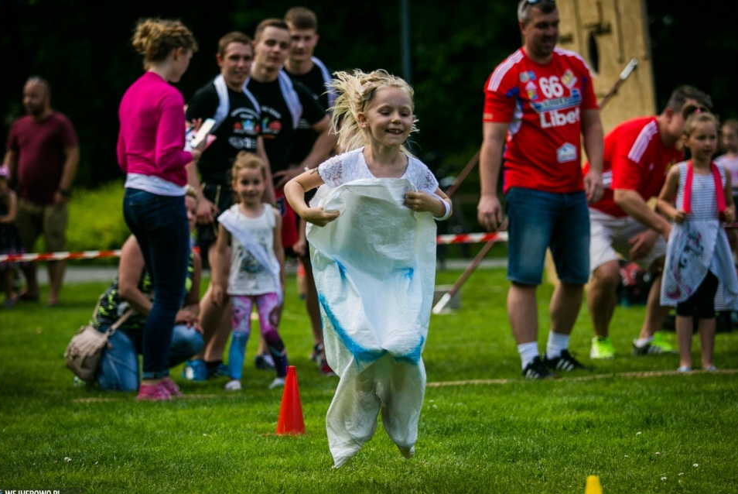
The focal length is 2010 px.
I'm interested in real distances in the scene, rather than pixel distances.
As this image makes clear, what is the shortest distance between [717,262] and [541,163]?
144 centimetres

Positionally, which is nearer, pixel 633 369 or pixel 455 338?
pixel 633 369

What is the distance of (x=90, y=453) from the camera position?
10.1 meters

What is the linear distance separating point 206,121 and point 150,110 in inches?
40.3

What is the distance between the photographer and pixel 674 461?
30.4 feet

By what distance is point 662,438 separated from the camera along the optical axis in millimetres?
10210

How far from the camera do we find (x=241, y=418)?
468 inches

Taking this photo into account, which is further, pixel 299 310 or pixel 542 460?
pixel 299 310

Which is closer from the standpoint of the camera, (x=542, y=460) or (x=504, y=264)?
(x=542, y=460)

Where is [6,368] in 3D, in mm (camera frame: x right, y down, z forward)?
(-2997, 1001, 16634)

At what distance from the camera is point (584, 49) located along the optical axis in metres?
27.2

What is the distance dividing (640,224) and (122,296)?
4.80 metres

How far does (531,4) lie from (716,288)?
95.3 inches

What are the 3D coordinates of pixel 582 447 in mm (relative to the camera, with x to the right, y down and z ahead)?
(1062, 997, 9978)

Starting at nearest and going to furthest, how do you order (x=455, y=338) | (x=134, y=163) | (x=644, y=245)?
(x=134, y=163) < (x=644, y=245) < (x=455, y=338)

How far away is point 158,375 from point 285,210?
3.33 metres

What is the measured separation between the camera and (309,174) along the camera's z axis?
9.46 meters

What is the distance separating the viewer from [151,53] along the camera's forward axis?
43.2 feet

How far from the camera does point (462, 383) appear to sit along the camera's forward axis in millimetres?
14245

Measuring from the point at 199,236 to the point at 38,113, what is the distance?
1201 cm

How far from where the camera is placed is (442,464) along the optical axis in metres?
9.45

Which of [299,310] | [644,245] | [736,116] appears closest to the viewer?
[644,245]

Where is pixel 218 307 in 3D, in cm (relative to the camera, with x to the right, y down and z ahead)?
(-117, 47, 1564)
